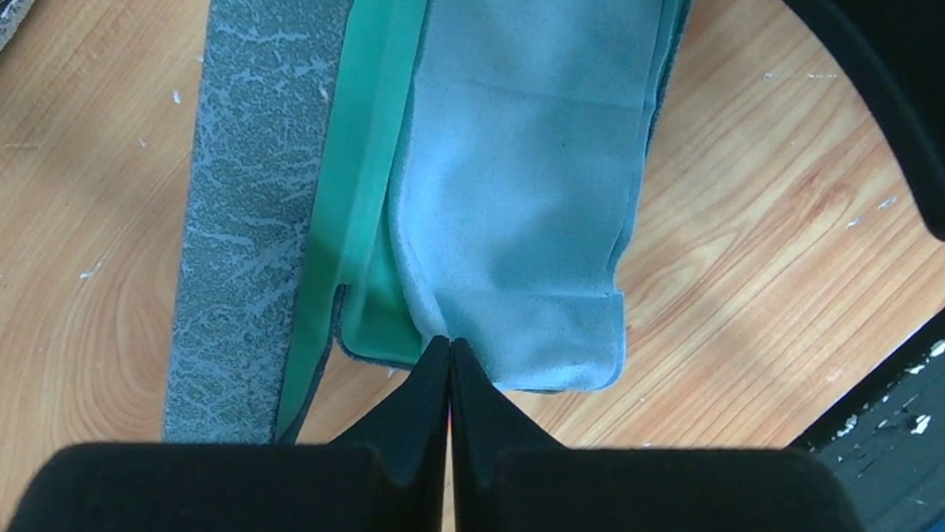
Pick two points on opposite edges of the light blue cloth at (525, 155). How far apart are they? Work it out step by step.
Real size ≈ 6.3 cm
Endpoints: (402, 134), (642, 175)
Size in the image = √((642 − 402)² + (175 − 134)²) = 243 px
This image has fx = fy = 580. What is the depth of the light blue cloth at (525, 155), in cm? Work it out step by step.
Distance = focal length × real size / size in the image = 580 × 6.3 / 243 = 15.0 cm
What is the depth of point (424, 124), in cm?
14.4
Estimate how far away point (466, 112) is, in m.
0.14
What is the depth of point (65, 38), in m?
0.14
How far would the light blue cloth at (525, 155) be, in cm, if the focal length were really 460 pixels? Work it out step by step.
Distance = focal length × real size / size in the image = 460 × 6.3 / 243 = 11.9 cm
